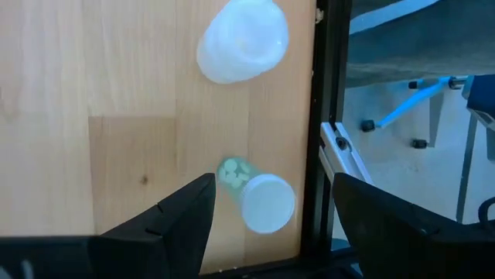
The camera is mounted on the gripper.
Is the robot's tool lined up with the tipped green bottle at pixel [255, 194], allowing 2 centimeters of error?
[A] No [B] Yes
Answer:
[B]
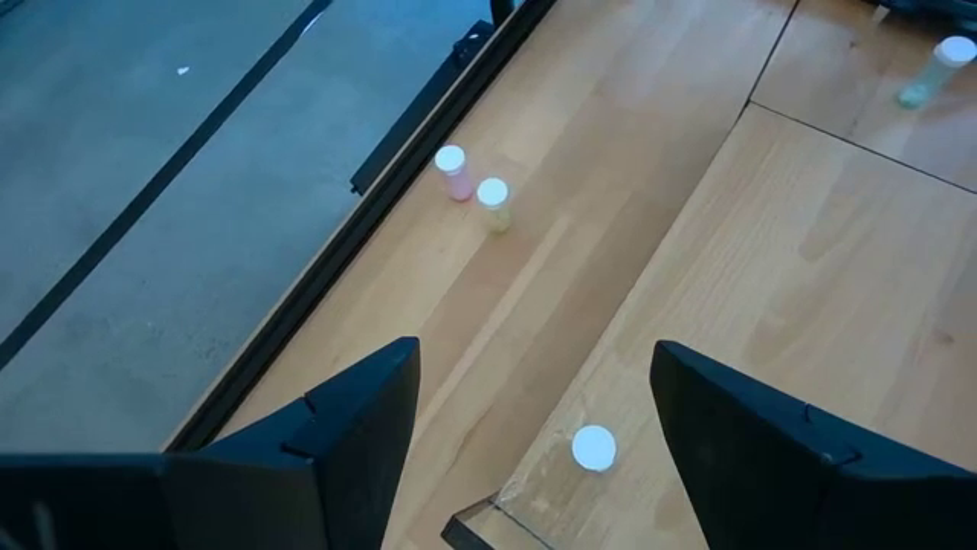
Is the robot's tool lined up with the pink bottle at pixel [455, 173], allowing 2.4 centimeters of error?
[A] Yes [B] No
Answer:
[B]
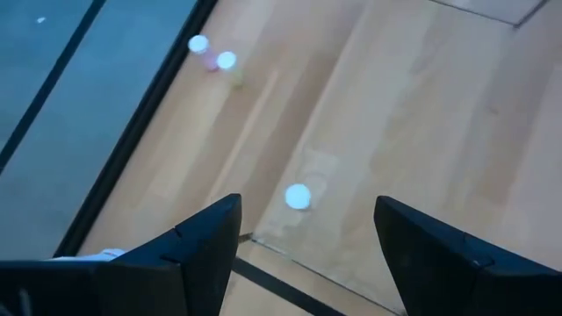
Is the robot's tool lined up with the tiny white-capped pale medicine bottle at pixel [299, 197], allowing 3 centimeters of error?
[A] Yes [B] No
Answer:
[B]
